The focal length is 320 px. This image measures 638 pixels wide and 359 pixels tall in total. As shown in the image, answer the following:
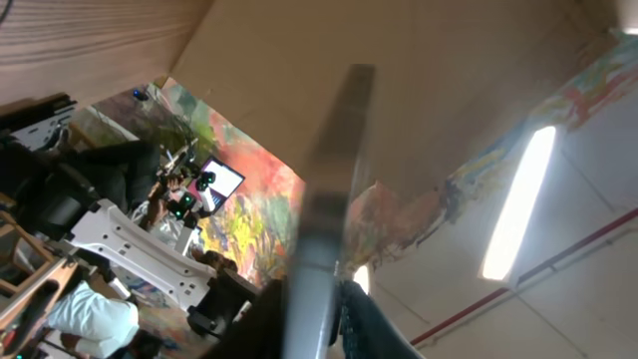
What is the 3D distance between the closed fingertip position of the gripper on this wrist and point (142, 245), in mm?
437

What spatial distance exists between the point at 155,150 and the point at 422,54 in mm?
1457

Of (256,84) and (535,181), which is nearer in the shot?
(256,84)

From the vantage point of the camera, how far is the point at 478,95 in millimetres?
848

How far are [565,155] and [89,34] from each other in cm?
286.3

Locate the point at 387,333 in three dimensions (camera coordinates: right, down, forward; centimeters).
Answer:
(1.3, 3.0, 6.2)

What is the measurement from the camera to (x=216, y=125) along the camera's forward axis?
2.41 m

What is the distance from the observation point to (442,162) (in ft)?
3.13

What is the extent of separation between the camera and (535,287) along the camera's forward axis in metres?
2.40

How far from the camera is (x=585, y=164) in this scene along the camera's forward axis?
2.29 meters

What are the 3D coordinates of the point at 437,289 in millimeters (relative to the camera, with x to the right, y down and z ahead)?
(1045, 976, 2866)

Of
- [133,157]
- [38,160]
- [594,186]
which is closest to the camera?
[38,160]

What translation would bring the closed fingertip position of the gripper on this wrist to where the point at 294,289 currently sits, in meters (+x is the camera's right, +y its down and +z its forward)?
(-0.004, -0.010, -0.026)

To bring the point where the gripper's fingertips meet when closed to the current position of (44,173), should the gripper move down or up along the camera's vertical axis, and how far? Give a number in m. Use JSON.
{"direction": "up", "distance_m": 0.043}

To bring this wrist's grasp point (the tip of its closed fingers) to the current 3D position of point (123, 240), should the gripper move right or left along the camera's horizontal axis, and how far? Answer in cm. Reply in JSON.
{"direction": "left", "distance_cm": 26.9}

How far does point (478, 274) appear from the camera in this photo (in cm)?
262.6

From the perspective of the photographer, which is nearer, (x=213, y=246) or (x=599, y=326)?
(x=599, y=326)

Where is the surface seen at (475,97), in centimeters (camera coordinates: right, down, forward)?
(41.1, -22.0, 85.2)

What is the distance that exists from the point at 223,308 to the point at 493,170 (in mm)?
2785

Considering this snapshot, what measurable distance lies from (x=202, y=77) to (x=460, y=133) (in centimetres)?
72.6

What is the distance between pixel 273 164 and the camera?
2625mm

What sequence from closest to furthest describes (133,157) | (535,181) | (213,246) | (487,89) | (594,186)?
(487,89) < (133,157) < (535,181) < (594,186) < (213,246)

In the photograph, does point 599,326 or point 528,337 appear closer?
point 599,326

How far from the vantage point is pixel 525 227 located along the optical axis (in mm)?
2120

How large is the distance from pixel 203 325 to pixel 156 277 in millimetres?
97

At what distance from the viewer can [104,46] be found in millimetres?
513

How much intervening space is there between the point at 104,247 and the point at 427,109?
78.8cm
